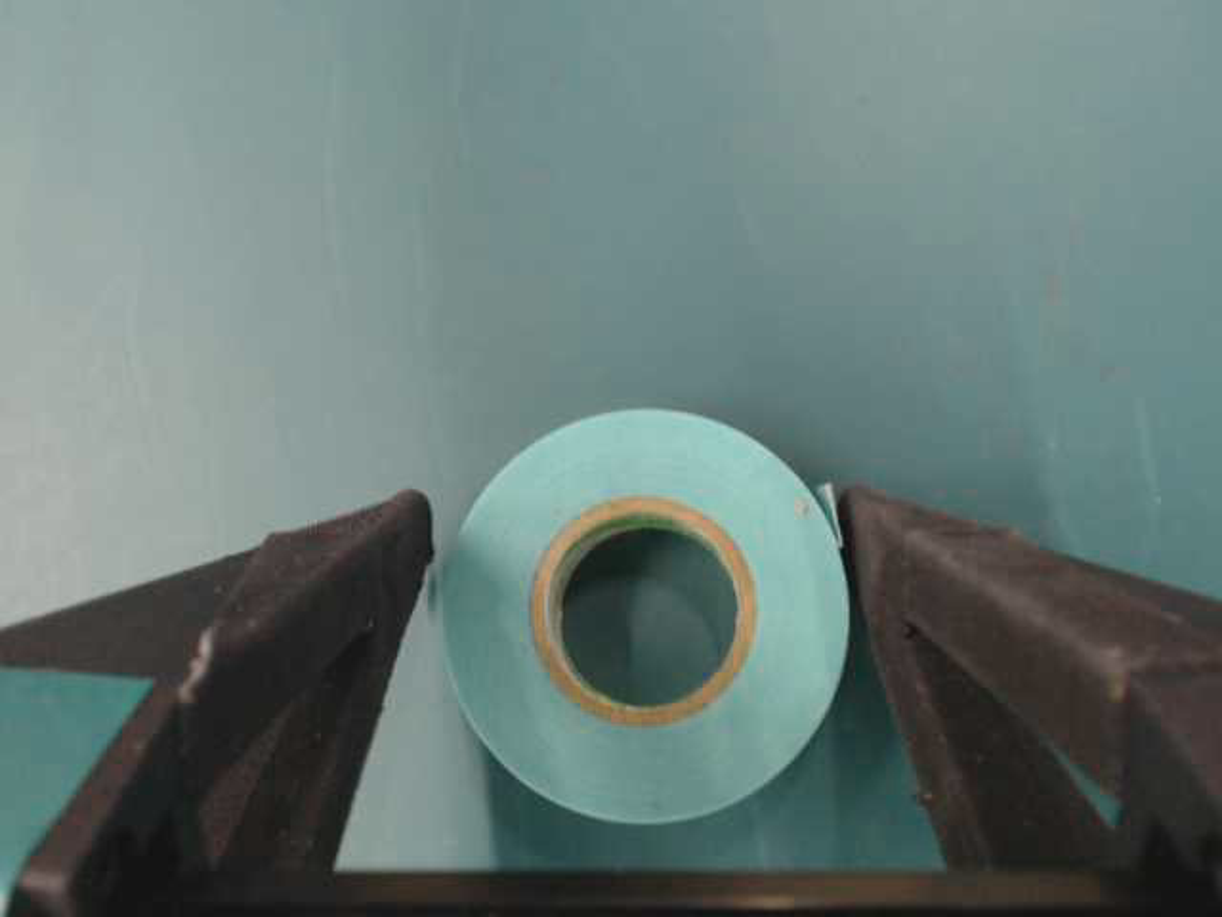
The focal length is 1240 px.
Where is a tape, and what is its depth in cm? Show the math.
Pixel: (617, 472)
Endpoints: (605, 414), (685, 815)
Apparent size = √((685 - 605)² + (815 - 414)²) = 409 px
Actual size ≈ 5.3 cm
Depth = focal length × actual size / apparent size = 1240 × 5.3 / 409 = 16.1 cm
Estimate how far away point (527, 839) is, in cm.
16.9
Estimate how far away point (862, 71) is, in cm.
18.4
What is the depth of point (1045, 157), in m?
0.18
